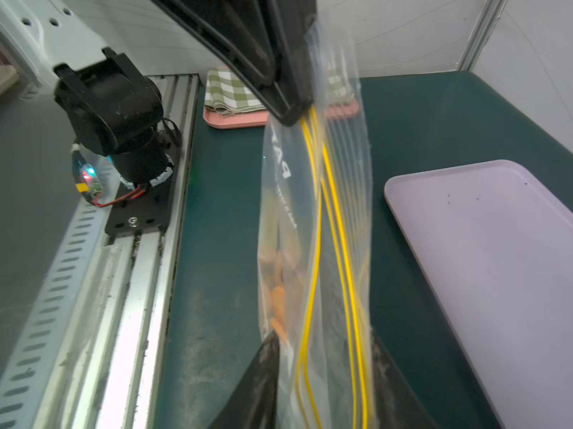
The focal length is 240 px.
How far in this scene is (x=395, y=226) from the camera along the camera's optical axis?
1.092 feet

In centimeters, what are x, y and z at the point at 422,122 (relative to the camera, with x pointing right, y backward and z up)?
(29.6, -48.3, 18.5)

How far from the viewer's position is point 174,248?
33.0 centimetres

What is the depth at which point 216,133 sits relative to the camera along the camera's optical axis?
1.552 ft

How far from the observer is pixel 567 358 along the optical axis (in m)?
0.223

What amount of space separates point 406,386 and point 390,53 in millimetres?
729

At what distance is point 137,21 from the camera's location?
20.84 inches

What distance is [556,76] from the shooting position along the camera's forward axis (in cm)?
43.0

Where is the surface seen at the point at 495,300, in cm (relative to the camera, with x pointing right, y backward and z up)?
(25.3, -26.2, -9.7)

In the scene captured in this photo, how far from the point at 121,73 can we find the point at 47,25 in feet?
0.190

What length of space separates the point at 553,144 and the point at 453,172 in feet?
0.923

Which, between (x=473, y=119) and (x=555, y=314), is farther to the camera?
(x=473, y=119)

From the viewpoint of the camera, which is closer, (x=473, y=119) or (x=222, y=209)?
(x=222, y=209)

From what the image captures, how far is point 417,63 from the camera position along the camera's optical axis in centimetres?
61.5

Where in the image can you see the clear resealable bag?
(289, 208)

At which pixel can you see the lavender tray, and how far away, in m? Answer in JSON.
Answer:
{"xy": [523, 279], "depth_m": 0.274}

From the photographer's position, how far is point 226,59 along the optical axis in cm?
10.7

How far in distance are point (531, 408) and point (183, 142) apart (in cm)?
56.1

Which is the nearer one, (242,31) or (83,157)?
(242,31)
